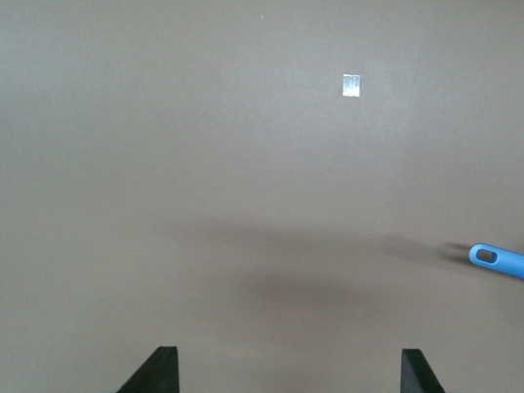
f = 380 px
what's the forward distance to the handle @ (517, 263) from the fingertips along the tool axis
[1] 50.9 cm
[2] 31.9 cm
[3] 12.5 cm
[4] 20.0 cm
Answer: 2
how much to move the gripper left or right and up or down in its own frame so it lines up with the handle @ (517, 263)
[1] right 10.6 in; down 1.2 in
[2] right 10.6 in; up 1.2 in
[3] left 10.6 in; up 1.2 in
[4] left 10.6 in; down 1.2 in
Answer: 1
